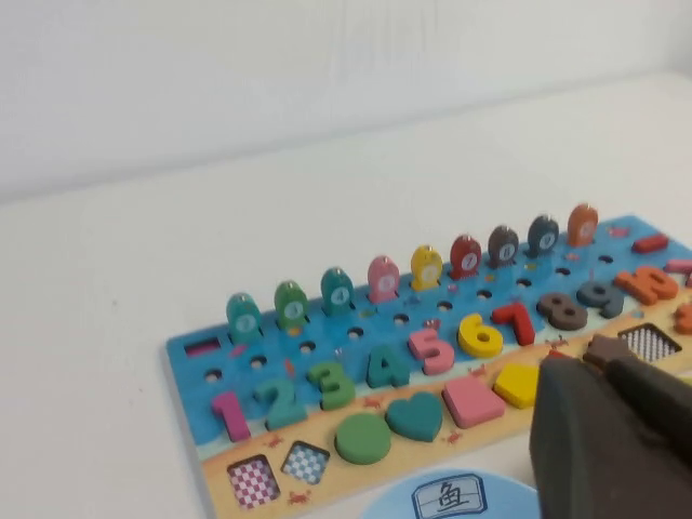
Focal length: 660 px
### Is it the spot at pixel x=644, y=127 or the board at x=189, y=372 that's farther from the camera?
the spot at pixel x=644, y=127

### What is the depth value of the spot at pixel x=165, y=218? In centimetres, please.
67.1 centimetres

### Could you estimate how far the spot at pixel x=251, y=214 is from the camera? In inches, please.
26.6 inches

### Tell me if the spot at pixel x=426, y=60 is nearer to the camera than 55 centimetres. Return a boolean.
false

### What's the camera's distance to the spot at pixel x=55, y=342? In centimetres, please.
51.3 centimetres

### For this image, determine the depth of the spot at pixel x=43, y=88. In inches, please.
26.2 inches

